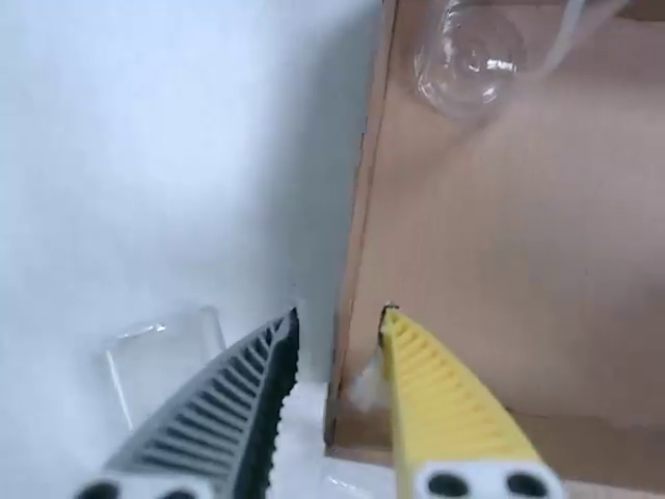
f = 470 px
In camera coordinates, the capped bottle at x=468, y=62 has a depth of 17.1 centimeters.
The real-world distance between the white desk at x=157, y=156 and the capped bottle at x=468, y=62 is approximately 12.1 centimeters.
The cardboard box at x=499, y=261 lies at a distance from the point at x=641, y=236 of about 5.1 centimeters.
The z-distance from the camera to the white desk at x=157, y=156 is 18.1 centimeters.
Relative to the camera, the cardboard box at x=499, y=261 sits at a depth of 17.4 centimeters.
From the lens, the point at x=641, y=236 is about 17.0 centimeters away.
